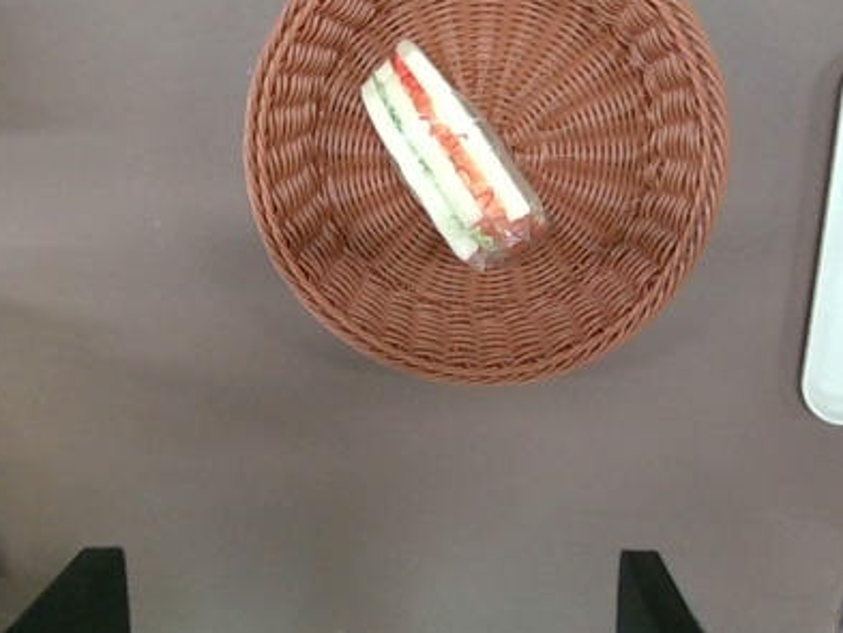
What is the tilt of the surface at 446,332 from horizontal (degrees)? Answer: 53
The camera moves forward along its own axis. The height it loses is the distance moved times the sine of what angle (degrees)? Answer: 71
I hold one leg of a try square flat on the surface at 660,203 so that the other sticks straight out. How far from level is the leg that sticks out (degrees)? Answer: 31
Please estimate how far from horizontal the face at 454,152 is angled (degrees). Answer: 42
